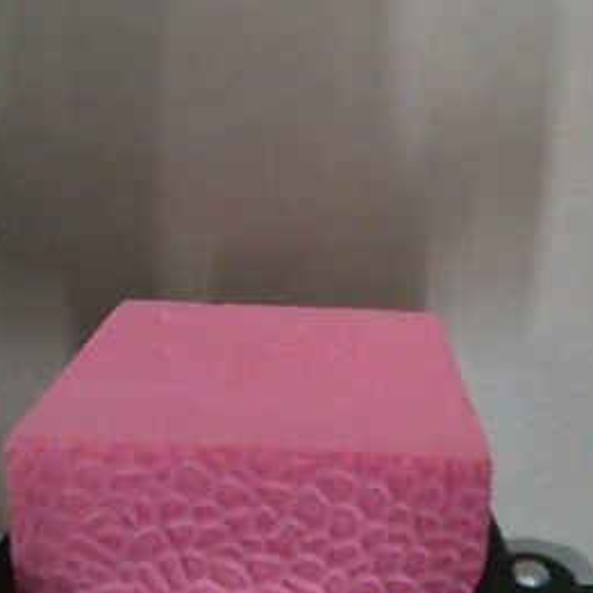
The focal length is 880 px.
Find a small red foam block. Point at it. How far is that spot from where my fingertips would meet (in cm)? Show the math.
Where the fingertips would meet: at (267, 522), depth ~ 16.4 cm
Small red foam block: at (253, 487), depth ~ 10.9 cm
Ahead = object depth - fingertip depth = 10.9 - 16.4 = -5.5 cm
Right of the fingertips ~ 0.2 cm
Down from the fingertips ~ -2.5 cm
Total distance = sqrt(ahead**2 + right**2 + down**2) = sqrt((-5.5)**2 + 0.2**2 + (-2.5)**2) = 6.0 cm
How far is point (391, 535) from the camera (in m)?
0.110
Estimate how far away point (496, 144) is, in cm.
17.3
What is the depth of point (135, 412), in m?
0.117
